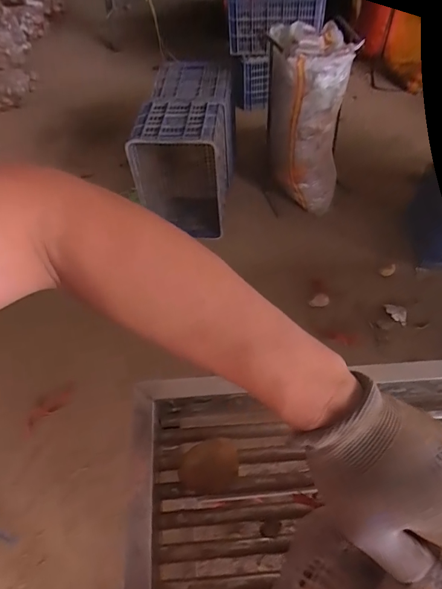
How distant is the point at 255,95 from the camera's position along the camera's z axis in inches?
100.50

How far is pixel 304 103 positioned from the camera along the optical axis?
1.594 m

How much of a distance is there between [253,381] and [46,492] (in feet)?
4.242

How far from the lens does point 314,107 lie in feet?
5.298

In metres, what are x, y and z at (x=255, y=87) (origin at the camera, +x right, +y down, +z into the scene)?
(0.212, -1.291, 2.516)

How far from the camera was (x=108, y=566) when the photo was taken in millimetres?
1189

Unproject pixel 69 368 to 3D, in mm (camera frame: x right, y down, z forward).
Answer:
(-526, 256, 1400)

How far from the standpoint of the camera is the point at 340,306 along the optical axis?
160.7cm

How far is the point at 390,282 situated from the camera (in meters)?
1.639

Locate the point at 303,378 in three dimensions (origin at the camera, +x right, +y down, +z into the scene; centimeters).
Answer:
(5.4, 5.5, 26.4)

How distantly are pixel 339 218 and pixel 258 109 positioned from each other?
1089 mm

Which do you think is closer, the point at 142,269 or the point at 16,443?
the point at 142,269

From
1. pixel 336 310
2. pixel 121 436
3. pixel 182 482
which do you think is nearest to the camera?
pixel 182 482

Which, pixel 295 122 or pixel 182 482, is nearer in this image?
pixel 182 482

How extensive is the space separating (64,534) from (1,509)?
214mm

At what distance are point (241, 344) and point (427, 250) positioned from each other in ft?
5.518

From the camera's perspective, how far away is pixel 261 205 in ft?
6.491

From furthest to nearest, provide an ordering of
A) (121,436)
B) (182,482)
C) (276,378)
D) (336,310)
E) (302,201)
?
(302,201)
(336,310)
(121,436)
(182,482)
(276,378)

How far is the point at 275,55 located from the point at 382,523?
1697mm

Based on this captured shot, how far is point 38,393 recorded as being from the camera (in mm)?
1400

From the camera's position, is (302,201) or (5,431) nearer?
(5,431)

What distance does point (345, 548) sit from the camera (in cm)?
29.7

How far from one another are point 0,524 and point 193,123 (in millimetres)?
1524
